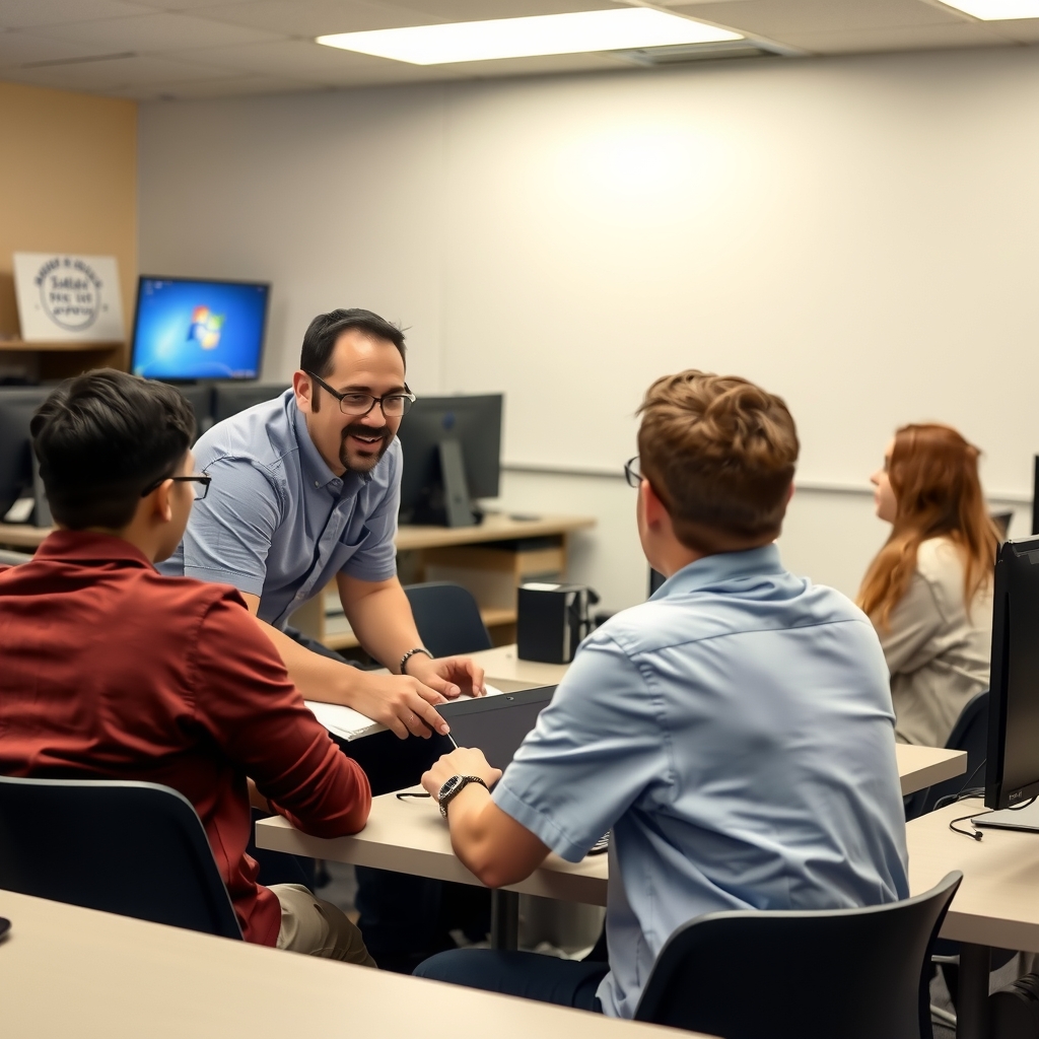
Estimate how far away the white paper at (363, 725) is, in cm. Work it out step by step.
Edges: (309, 709), (503, 691)
True size ≈ 30.5 cm
Size in the image = √((503 - 309)² + (709 - 691)²) = 195 px
Focal length ≈ 1450 px
Distance from the camera = focal length · true size / size in the image = 1450 · 30.5 / 195 = 226.8 cm
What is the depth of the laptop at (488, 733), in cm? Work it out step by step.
Edges: (436, 707), (556, 687)
True size ≈ 19.1 cm
Size in the image = √((556 - 436)² + (707 - 687)²) = 122 px
Distance from the camera = focal length · true size / size in the image = 1450 · 19.1 / 122 = 227.0 cm
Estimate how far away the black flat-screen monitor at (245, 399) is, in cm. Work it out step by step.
Edges: (213, 387), (289, 387)
True size ≈ 28.5 cm
Size in the image = 289 - 213 = 76 px
Distance from the camera = focal length · true size / size in the image = 1450 · 28.5 / 76 = 543.8 cm
